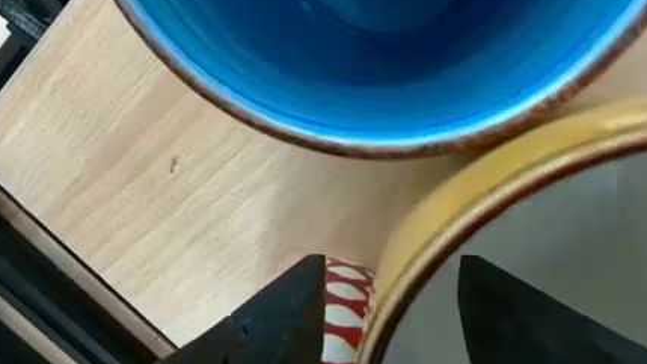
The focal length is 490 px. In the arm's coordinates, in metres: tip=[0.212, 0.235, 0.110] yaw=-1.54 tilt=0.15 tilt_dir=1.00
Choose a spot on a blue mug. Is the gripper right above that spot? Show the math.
Blue mug: at (382, 8)
Going straight down, the gripper lands at: (407, 192)
Gap right in the picture: about -0.010 m
Gap up in the picture: about 0.063 m
Picture right, in the arm's axes = (cos(yaw), sin(yaw)) = (cos(-1.54), sin(-1.54)) = (0.031, -1.000)
Picture up, in the arm's axes = (-sin(yaw), cos(yaw)) = (1.000, 0.031)
Move = gap right * picture right + gap up * picture up = -0.010 * (0.031, -1.000) + 0.063 * (1.000, 0.031) = (0.063, 0.012) m
Target = tip + move = (0.212, 0.235) + (0.063, 0.012) = (0.275, 0.247) m
Distance to move = sqrt(0.063^2 + 0.012^2) = 0.064 m
Lined up (within 0.02 m)? 0.064 >= 0.02, so no
